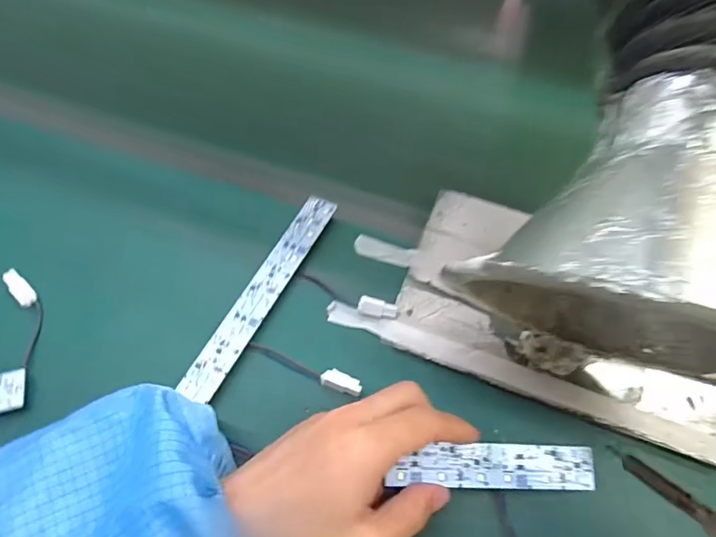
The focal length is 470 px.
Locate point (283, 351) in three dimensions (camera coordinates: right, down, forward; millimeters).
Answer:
(-52, 57, 320)

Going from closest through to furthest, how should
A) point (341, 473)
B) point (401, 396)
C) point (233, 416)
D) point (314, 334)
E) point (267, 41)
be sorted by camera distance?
point (341, 473)
point (401, 396)
point (233, 416)
point (314, 334)
point (267, 41)

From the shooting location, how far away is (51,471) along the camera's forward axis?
216 mm

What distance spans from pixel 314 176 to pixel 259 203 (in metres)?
0.073

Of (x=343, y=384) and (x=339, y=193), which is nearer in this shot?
(x=343, y=384)

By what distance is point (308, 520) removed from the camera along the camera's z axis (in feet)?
0.706

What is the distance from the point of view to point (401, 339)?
32.6cm

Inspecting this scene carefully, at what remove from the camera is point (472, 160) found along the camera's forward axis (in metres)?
0.533

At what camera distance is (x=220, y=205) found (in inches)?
19.49

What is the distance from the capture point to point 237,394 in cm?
30.2

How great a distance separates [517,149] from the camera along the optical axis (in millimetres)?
511

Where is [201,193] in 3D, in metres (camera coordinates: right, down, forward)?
(-0.164, -0.079, 0.484)

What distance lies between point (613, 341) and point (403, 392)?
5.34 inches

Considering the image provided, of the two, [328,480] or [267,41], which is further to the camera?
[267,41]

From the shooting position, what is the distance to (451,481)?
0.876 feet

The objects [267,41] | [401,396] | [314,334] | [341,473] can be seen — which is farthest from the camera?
[267,41]

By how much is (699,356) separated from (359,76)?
432 millimetres

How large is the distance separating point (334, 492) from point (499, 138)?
0.421 m

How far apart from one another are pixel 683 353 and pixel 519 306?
8.8 cm

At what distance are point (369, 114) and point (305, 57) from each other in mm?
98

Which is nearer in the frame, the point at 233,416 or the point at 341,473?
the point at 341,473

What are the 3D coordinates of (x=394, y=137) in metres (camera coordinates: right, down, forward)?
(0.042, -0.153, 0.552)

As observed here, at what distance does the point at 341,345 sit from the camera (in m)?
0.327
